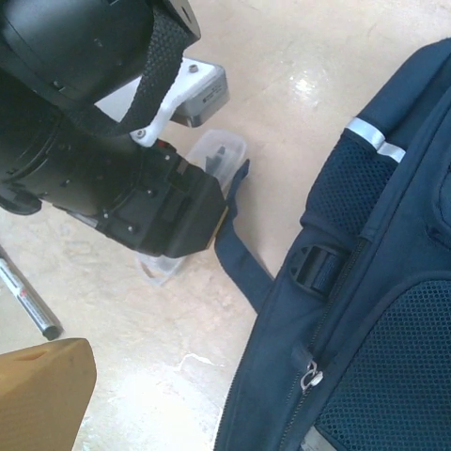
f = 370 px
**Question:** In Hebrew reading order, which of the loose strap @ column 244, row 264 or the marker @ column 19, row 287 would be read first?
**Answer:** the loose strap

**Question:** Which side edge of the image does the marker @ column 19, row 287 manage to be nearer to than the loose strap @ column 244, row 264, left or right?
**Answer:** left

